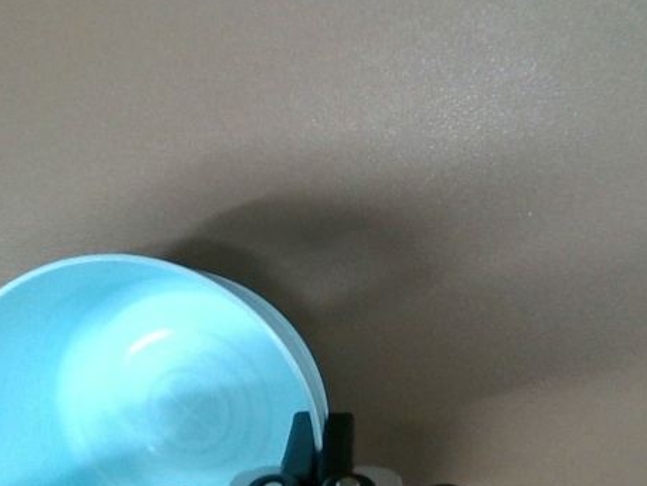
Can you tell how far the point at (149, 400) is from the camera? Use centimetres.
About 19.3 centimeters from the camera.
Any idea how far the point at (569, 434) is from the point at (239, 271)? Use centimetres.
Estimated: 12.6 centimeters.
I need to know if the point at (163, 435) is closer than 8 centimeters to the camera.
no
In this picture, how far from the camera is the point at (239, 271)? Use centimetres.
That's 19.0 centimeters.
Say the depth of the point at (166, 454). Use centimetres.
That's 19.6 centimeters.
